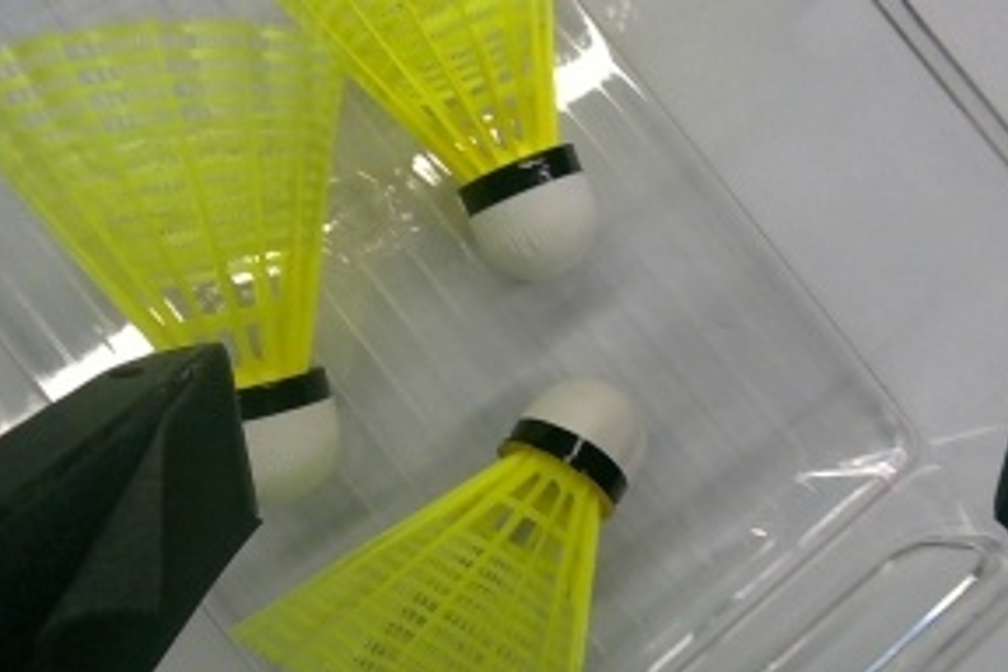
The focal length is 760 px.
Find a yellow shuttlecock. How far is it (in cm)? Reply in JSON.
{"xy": [152, 124], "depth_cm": 11.6}
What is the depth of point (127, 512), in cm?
6.7
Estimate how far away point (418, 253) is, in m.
0.175
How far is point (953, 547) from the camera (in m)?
0.186
